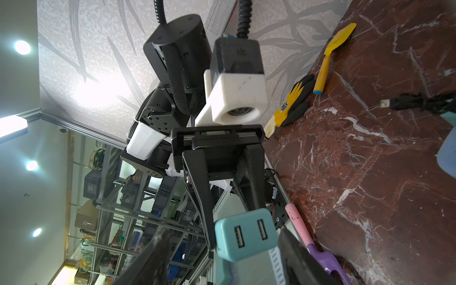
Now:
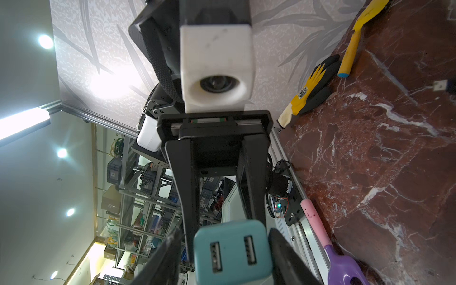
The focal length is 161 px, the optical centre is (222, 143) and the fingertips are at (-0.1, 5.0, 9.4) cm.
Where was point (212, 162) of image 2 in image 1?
[215, 168]
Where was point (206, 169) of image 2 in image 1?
[209, 174]
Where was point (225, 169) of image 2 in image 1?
[224, 173]
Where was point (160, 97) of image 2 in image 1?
[155, 104]
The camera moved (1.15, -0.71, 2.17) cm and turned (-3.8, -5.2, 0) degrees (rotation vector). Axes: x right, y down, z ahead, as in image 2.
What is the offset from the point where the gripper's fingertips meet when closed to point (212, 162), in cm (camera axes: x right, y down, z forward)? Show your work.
In image 1: (215, 168)
Lens distortion: small, but non-square pixels can throw off triangulation
Depth ≈ 16.5 cm
Right of the camera ≈ -0.9 cm
Down from the camera ≈ 1.8 cm
From the fingertips = (right, down, depth) - fingertips = (-0.9, 1.8, 16.5) - (-0.1, 5.0, 9.4) = (-0.8, -3.2, 7.1) cm
Would closing now pinch that exact spot? no
